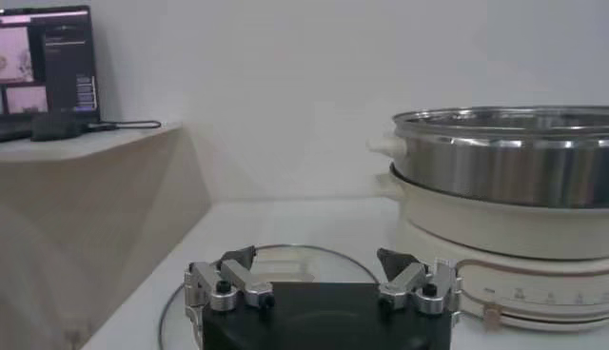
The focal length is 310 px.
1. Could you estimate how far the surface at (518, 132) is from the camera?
28.9 cm
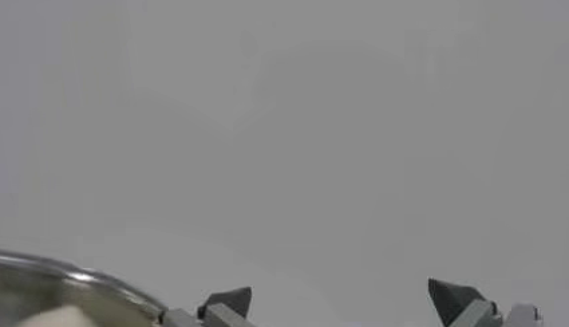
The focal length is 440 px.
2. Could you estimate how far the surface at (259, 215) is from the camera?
59.3 cm
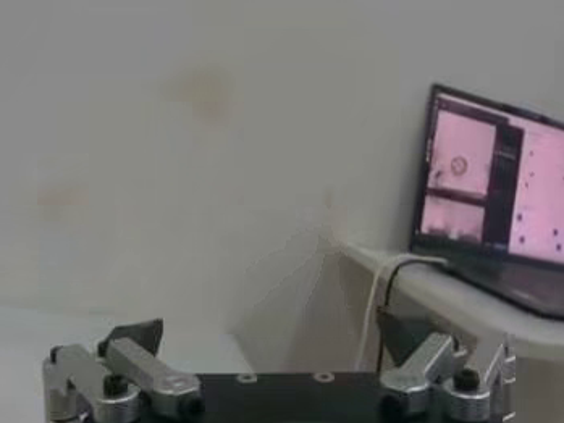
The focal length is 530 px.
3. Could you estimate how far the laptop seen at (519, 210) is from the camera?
85.5 cm
